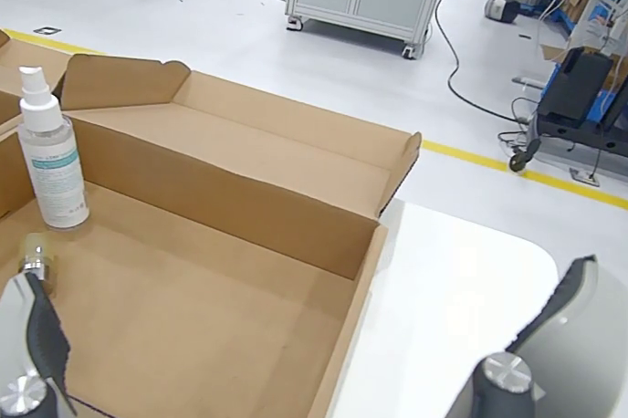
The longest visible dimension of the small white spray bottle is 14 centimetres.
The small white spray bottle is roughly 4 centimetres across.
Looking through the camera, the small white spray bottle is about 33 centimetres away.
